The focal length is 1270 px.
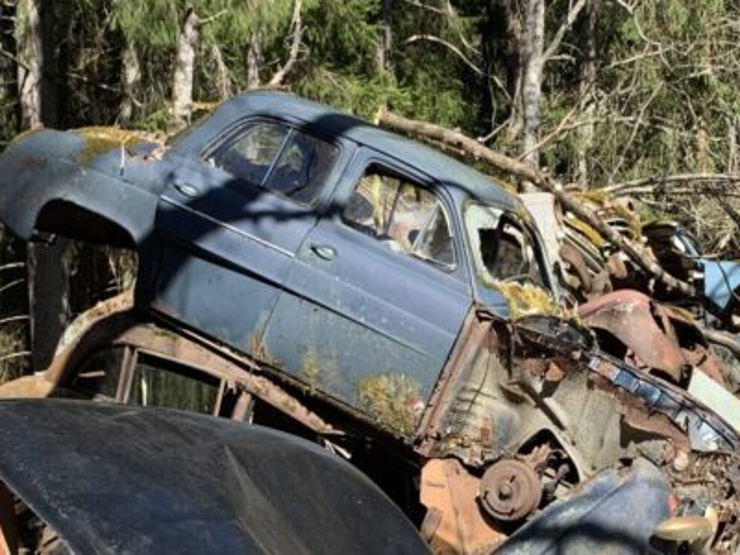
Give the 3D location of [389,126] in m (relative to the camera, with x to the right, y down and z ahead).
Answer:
(0.14, -1.10, 9.25)

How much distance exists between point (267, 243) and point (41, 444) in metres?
4.19

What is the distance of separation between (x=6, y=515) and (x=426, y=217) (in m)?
4.46

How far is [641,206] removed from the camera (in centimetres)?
1129

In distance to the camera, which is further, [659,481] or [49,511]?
[659,481]

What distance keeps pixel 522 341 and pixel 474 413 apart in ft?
1.52

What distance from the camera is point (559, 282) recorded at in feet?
25.5

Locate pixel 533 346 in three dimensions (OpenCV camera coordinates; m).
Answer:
(0.88, 0.37, 6.78)

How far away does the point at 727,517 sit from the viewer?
252 inches

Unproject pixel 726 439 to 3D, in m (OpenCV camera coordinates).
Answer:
(1.90, 0.87, 6.74)

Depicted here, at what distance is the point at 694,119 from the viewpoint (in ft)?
53.6

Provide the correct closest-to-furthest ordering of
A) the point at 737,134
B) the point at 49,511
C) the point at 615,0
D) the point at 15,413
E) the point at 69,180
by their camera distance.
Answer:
the point at 49,511 < the point at 15,413 < the point at 69,180 < the point at 737,134 < the point at 615,0

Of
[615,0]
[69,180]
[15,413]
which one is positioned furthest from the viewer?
[615,0]

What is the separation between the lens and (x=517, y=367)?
6.76m

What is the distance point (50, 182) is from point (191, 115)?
19.3ft

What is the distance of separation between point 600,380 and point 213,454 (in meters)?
3.99

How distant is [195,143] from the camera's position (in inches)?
285

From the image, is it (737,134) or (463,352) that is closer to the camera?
(463,352)

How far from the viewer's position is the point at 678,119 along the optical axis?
1665 centimetres

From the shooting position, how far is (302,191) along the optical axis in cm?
715

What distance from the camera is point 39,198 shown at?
7.22m

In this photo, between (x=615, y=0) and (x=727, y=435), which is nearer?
(x=727, y=435)

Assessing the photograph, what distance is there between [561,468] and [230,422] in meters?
3.60
